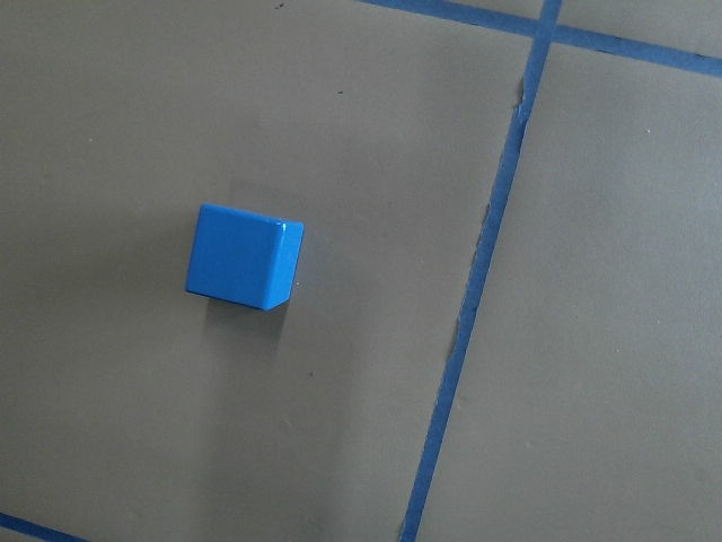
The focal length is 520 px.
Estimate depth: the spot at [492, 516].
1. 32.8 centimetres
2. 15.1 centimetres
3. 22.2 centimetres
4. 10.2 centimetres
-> 1
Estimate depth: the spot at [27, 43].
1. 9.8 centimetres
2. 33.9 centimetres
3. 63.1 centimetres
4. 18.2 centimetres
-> 2
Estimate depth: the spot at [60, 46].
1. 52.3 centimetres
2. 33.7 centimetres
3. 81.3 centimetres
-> 2
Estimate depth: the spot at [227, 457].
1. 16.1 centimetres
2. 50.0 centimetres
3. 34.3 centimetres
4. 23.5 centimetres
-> 3
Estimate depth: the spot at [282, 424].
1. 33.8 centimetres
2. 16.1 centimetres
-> 1
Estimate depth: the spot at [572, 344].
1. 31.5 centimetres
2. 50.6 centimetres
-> 1
